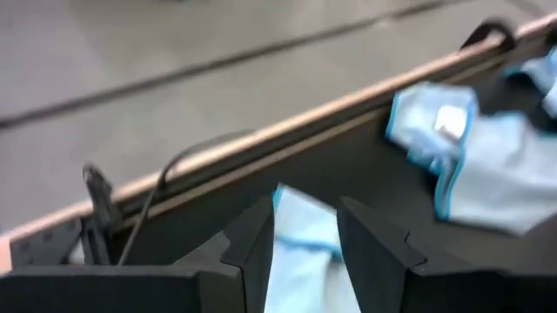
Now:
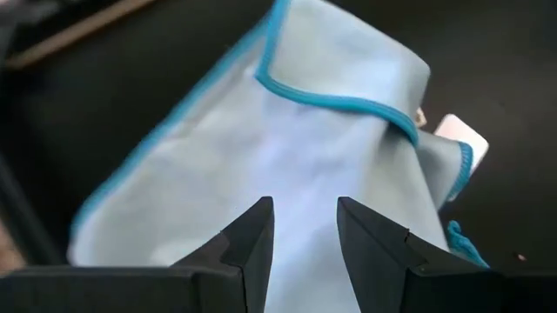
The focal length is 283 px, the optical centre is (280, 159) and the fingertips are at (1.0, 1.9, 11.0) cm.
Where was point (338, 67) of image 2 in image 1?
[306, 223]
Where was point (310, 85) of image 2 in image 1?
[294, 233]
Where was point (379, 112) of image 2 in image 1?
[328, 247]
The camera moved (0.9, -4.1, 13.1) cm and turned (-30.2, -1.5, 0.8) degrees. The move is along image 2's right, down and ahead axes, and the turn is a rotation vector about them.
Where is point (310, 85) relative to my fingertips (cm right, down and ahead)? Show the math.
In image 1: (294, 233)
Lens distortion: small
Without the rotation = (294, 233) rotated by (30.2, 1.5, -0.8) degrees = (302, 80)
Parallax in x = 302 - 310 = -8 px, too small to triangulate
Estimated depth ≈ 15.8 cm
Right of the camera = (x - centre x) * depth / focal length = (310 - 280) * 15.8 / 283 = 1.7 cm
Down from the camera = (y - centre y) * depth / focal length = (85 - 159) * 15.8 / 283 = -4.1 cm
Offset = (right, down, depth) - fingertips = (1.7, -4.1, 15.8) - (1.0, 1.9, 11.0) = (0.7, -6.0, 4.8) cm
Would closing now pinch that exact spot? no
